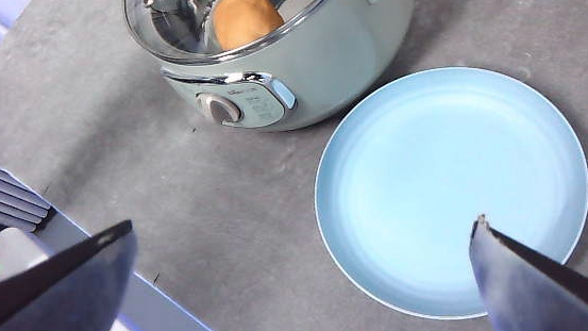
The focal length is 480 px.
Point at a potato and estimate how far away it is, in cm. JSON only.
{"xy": [246, 15], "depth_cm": 41.3}
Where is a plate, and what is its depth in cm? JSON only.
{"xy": [452, 189], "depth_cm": 38.2}
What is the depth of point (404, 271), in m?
0.37
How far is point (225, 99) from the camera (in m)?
0.40
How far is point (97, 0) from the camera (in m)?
0.73
